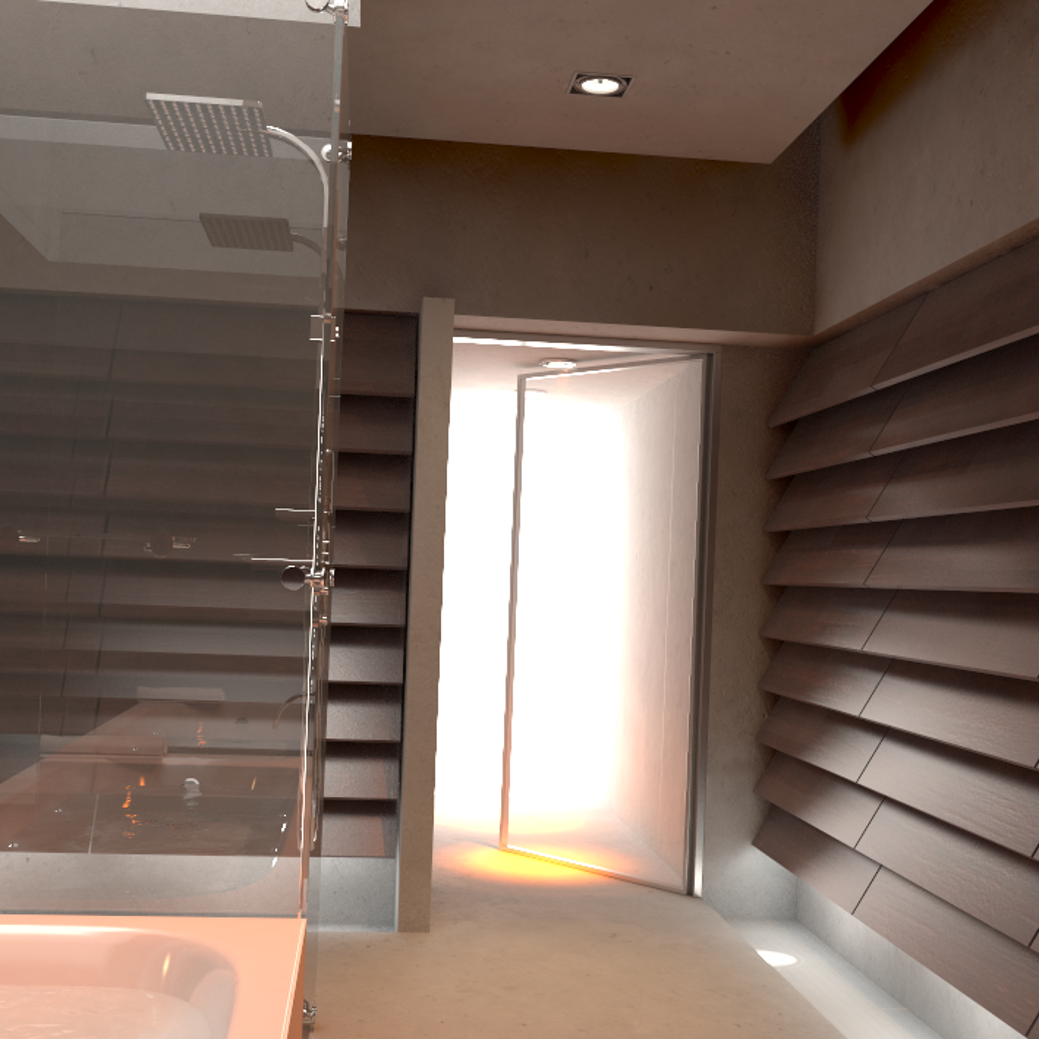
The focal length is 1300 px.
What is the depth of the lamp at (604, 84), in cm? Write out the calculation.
Endpoints: (571, 82), (628, 87)
Real span ≈ 16.0 cm
Span in pixels = √((628 - 571)² + (87 - 82)²) = 57 px
Distance from the camera = focal length × real span / span in pixels = 1300 × 16.0 / 57 = 364.9 cm
